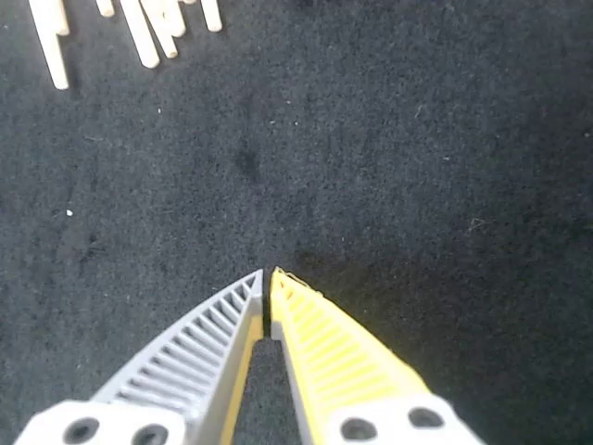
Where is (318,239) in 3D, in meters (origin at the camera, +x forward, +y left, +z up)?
(0.153, -0.012, -0.008)

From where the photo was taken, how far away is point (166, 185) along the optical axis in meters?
0.160

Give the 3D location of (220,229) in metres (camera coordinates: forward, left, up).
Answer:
(0.155, 0.024, -0.005)

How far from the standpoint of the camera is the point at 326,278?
0.152m

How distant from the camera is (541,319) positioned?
0.142 meters

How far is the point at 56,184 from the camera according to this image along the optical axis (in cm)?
16.7

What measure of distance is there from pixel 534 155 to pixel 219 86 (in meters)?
0.115

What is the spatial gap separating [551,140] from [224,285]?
4.90 inches

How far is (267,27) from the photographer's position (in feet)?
0.522

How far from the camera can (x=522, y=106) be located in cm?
14.6

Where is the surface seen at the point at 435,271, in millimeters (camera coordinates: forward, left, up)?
(147, -52, -19)

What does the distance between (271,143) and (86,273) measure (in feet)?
0.286

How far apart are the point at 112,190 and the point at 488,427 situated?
0.523ft

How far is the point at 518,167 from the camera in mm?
145

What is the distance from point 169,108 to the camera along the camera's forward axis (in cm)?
16.2

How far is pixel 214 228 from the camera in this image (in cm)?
15.5

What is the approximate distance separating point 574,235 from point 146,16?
0.569 feet

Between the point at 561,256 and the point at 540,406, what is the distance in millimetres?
51
